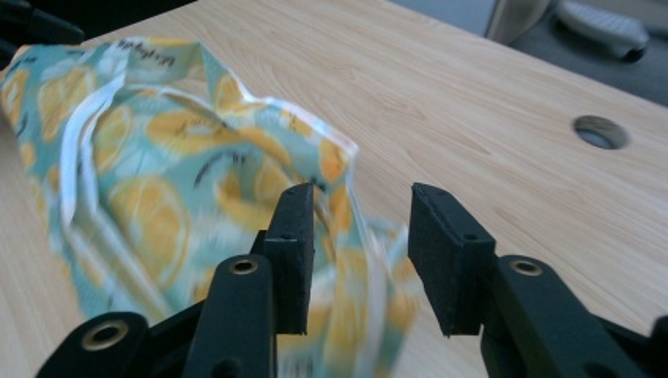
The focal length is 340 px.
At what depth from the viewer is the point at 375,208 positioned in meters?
0.278

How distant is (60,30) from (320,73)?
271 millimetres

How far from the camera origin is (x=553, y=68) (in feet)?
1.322

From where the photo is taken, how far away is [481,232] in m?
0.075

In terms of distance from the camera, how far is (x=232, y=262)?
69mm

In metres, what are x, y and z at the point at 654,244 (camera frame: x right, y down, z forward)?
(0.240, 0.042, 0.255)

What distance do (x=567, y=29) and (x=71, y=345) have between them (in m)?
2.093

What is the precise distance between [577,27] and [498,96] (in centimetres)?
157.2

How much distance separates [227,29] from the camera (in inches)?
18.47

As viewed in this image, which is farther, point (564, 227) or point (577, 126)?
point (577, 126)

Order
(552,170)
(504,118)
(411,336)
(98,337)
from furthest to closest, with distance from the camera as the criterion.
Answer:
(504,118) > (552,170) > (411,336) > (98,337)

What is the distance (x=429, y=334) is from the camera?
0.216 m

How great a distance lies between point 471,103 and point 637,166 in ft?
0.508

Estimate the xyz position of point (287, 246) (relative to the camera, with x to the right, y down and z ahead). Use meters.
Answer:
(-0.010, 0.012, 0.073)

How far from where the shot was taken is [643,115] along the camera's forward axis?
1.141 feet

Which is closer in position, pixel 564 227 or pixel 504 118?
pixel 564 227

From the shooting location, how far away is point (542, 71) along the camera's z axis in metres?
0.399
